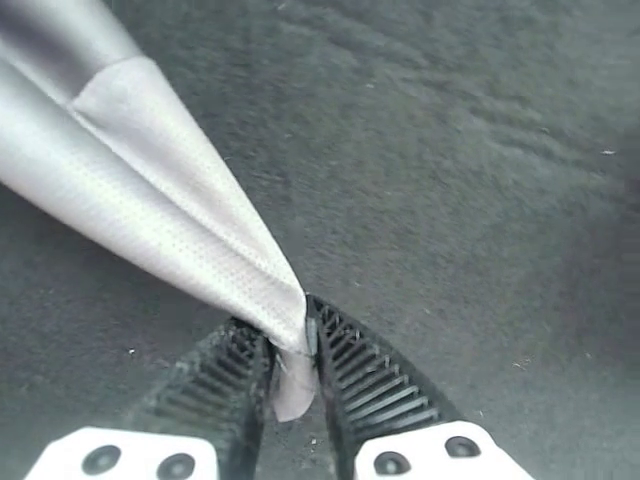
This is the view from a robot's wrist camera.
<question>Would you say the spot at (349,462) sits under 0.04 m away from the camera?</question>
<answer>no</answer>
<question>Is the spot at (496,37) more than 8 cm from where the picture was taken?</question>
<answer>yes</answer>
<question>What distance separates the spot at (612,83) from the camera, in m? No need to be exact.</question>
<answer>0.16 m</answer>
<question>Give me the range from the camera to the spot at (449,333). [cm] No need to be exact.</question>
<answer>18 cm</answer>
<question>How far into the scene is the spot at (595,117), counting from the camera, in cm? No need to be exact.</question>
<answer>16 cm</answer>
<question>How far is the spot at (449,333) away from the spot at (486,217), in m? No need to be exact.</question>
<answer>0.05 m</answer>
